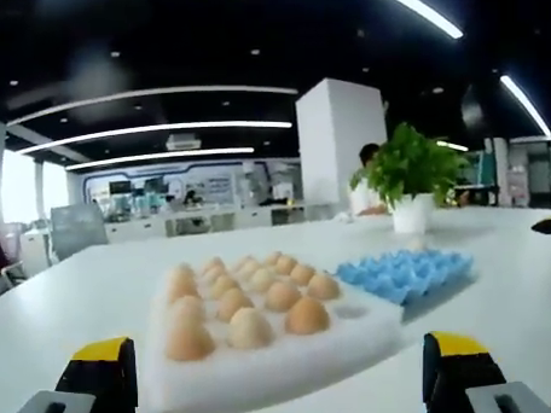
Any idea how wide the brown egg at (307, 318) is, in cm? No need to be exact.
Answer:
4 cm.
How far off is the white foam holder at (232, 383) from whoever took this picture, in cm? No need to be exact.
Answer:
16 cm.
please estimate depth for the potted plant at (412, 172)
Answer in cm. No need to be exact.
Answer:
69 cm.
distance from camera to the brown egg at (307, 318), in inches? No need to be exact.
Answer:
8 in.
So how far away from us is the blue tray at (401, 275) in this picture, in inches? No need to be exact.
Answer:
12 in.
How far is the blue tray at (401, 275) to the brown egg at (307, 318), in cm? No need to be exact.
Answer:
18 cm.
